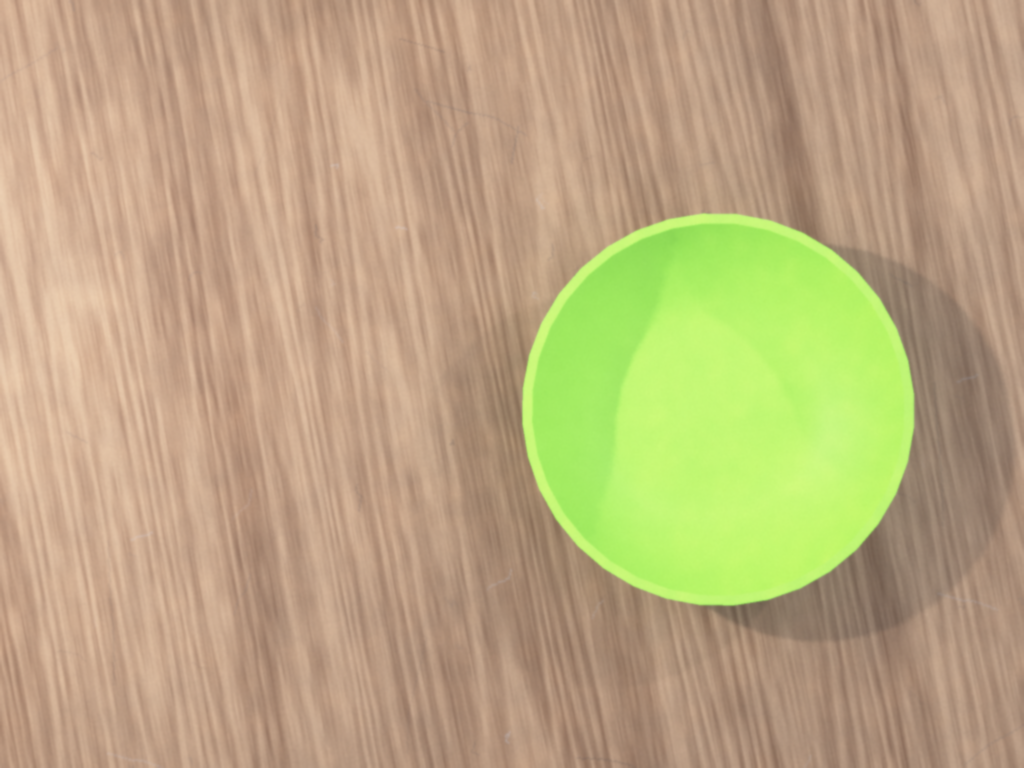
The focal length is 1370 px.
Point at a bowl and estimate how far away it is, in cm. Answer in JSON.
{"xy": [718, 409], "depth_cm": 47.3}
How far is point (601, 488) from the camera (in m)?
0.47
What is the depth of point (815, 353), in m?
0.47
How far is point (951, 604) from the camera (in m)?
0.47
